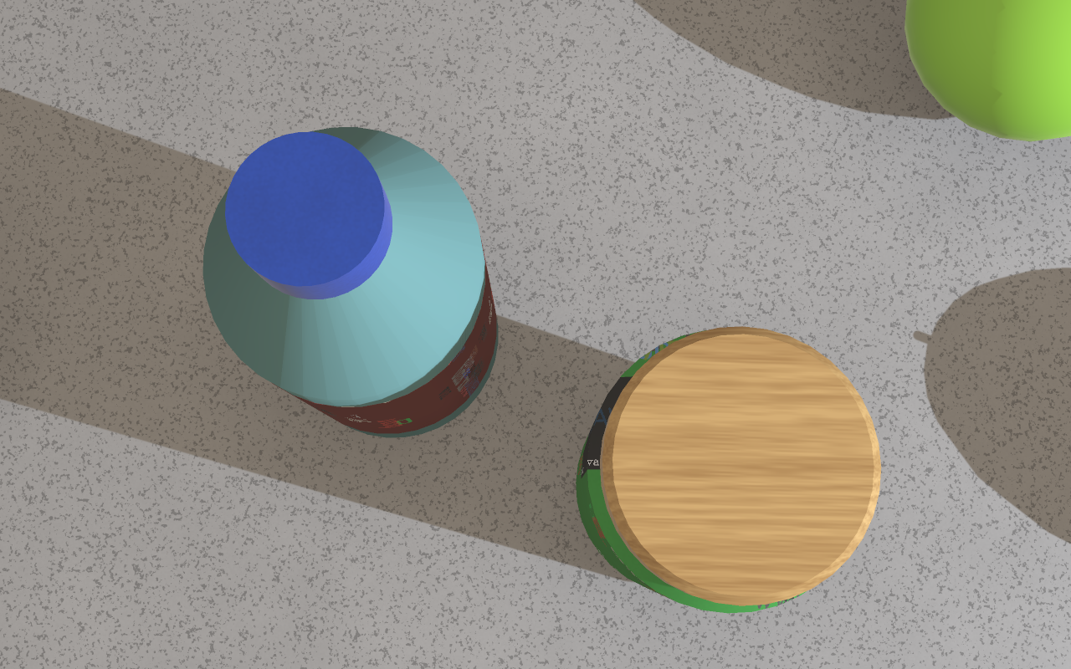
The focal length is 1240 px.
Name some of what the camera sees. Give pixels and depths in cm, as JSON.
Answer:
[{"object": "bottle", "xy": [354, 279], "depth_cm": 23.8}]

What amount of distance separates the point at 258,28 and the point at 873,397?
0.734 feet

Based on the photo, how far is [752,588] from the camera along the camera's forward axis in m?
0.251

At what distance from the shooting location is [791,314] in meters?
0.379

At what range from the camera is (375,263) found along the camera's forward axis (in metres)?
0.241

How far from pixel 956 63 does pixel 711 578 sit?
6.90 inches

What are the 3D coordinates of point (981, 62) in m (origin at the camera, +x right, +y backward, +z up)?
(0.121, -0.338, 0.074)

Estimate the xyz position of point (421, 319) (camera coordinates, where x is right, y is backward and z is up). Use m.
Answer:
(-0.024, -0.264, 0.003)

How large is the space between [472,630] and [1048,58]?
225mm

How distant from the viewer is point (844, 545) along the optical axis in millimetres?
252

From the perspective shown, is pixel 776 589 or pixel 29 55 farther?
pixel 29 55

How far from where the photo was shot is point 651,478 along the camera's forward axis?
0.834 ft

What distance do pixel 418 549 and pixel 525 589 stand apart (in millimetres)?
34

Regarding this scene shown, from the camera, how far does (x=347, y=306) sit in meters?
0.251

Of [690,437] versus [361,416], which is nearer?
[690,437]

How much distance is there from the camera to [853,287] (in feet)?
1.249

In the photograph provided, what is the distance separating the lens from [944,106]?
366 millimetres

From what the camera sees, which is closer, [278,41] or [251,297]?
[251,297]
